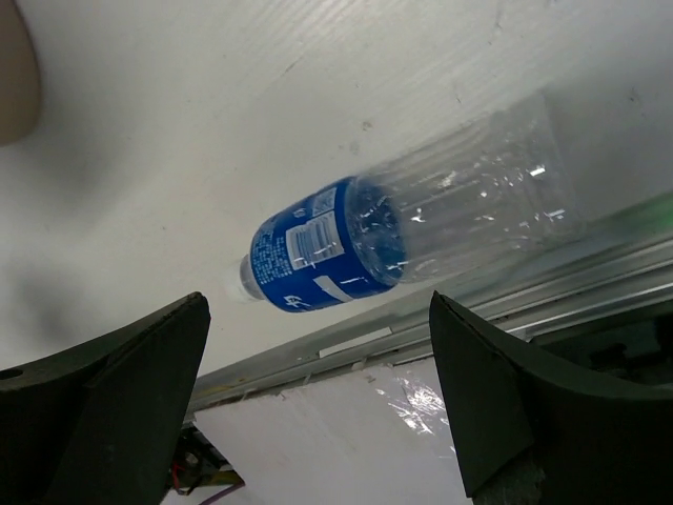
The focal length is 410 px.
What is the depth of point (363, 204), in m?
0.211
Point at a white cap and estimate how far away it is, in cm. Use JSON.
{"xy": [235, 288], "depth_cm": 27.0}
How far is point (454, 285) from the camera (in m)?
0.259
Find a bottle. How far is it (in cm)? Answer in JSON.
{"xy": [480, 199], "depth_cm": 22.3}
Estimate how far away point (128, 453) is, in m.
0.093
